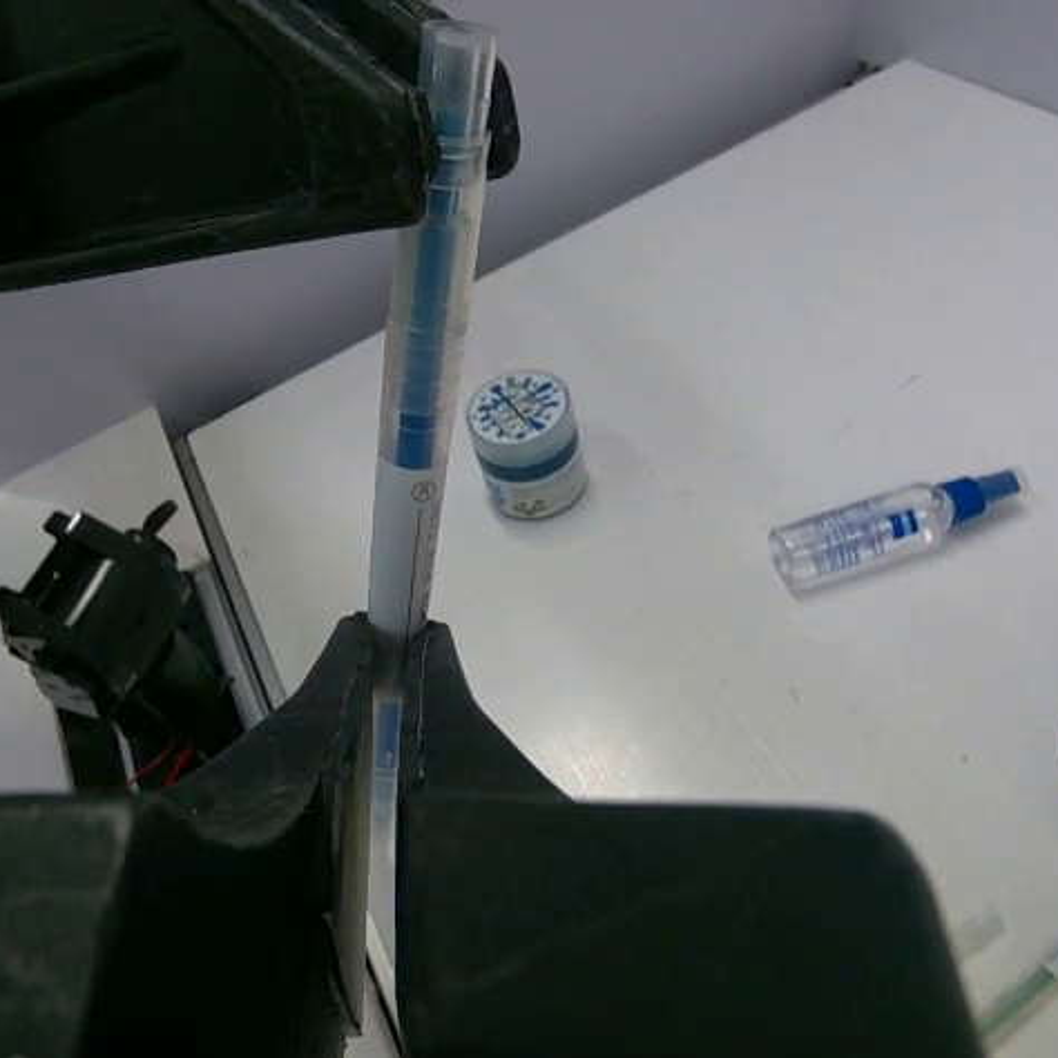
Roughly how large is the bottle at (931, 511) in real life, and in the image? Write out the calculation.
True size ≈ 13.5 cm
Edge pixels: (775, 566), (1024, 479)
Size in pixels = √((1024 - 775)² + (566 - 479)²) = 264 px
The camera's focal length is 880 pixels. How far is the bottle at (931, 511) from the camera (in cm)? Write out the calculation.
Distance from the camera = focal length · true size / size in pixels = 880 · 13.5 / 264 = 45.0 cm
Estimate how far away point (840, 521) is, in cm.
46.0
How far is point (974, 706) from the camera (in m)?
0.411
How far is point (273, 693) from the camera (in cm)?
52.9
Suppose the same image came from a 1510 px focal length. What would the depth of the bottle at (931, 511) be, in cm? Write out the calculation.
Distance from the camera = focal length · true size / size in pixels = 1510 · 13.5 / 264 = 77.2 cm
